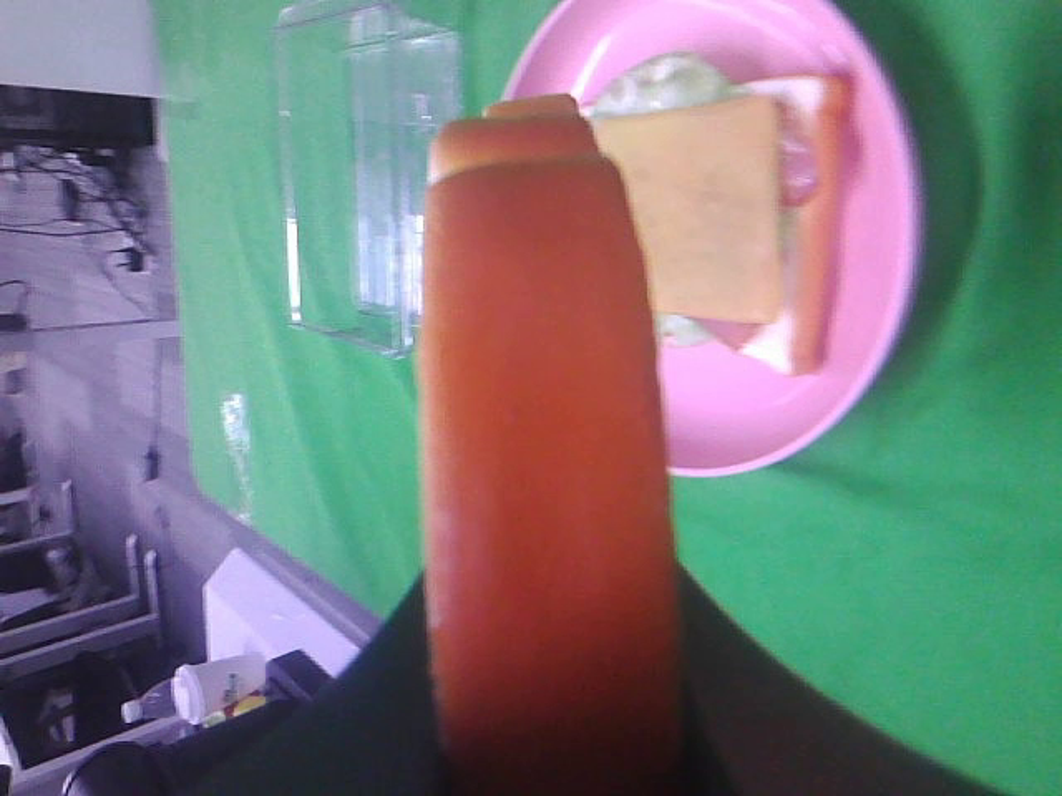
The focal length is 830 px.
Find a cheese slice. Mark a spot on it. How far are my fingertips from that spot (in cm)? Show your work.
Where the fingertips would meet: pixel (532, 583), depth ≈ 12.0 cm
Cheese slice: pixel (699, 166), depth ≈ 31.9 cm
Forward = object depth - fingertip depth = 31.9 - 12.0 = 19.9 cm
Right of the fingertips ≈ 6.5 cm
Down from the fingertips ≈ -10.8 cm
Total distance = √(forward² + right² + down²) = √(19.9² + 6.5² + (-10.8)²) = 23.6 cm
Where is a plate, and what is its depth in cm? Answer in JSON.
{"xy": [739, 415], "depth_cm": 34.4}
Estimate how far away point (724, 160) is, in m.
0.31
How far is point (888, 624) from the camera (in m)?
0.32
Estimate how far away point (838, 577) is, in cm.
33.1
